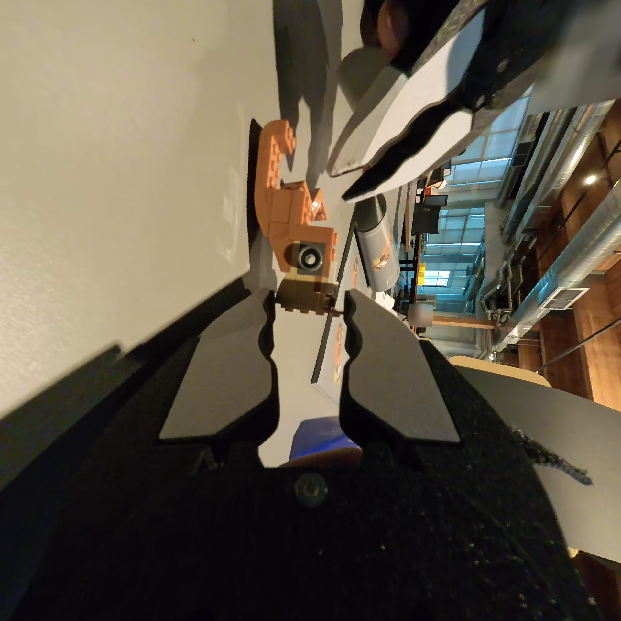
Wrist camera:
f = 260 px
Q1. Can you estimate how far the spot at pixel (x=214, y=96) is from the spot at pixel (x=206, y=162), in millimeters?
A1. It comes to 28 millimeters.

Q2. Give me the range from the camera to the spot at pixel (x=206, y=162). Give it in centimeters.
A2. Approximately 10.7 centimeters.

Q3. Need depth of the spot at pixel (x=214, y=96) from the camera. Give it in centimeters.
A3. Somewhere near 10.8 centimeters.

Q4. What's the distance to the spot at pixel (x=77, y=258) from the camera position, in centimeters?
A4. 7.0 centimeters, roughly.

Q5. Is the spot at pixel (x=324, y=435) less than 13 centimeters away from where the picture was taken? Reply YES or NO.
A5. NO

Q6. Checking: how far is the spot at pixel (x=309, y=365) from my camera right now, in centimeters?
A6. It's roughly 22.4 centimeters from the lens.

